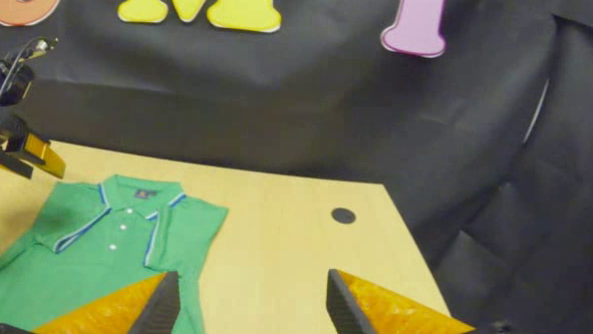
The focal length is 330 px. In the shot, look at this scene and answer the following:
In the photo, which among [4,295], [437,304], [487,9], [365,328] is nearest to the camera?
[365,328]

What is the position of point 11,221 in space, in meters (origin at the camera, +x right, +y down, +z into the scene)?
(-0.499, 0.130, 0.398)

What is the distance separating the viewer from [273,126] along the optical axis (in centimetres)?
71.0

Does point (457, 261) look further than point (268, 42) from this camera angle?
Yes

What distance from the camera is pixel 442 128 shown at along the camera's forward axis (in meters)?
0.729

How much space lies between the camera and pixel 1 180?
18.70 inches

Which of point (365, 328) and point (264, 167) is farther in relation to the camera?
point (264, 167)

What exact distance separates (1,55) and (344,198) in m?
0.969

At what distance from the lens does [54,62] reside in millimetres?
561

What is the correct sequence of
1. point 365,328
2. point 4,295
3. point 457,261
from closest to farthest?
point 365,328 < point 4,295 < point 457,261

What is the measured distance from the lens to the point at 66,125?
0.655 m

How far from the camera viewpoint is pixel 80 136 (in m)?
0.677

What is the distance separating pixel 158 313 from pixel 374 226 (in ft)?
1.905

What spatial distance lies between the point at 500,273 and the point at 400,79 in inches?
26.63

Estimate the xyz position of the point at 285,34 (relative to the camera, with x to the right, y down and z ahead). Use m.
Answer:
(-0.016, -0.302, 0.598)

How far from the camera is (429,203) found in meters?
0.851

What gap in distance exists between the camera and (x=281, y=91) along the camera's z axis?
0.664 m

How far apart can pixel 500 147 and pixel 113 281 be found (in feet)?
3.075

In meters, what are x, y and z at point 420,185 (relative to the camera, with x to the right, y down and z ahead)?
(0.333, 0.062, 0.819)

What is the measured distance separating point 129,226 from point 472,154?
823 mm

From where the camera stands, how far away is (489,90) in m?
0.676

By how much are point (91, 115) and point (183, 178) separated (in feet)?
0.978

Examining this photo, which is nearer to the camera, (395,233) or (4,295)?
(4,295)
